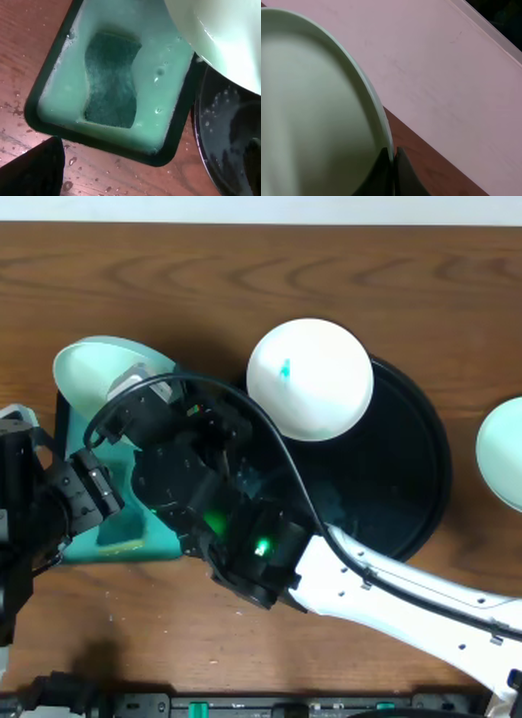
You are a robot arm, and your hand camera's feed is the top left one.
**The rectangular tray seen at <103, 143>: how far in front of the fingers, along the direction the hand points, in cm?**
15.6cm from the fingertips.

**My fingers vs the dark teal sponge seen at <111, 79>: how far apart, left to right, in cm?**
Should be 5.6cm left.

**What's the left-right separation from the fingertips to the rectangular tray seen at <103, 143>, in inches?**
Roughly 2.6in left for the rectangular tray seen at <103, 143>.

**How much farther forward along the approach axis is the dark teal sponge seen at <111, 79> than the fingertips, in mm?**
Roughly 198mm ahead of the tips.

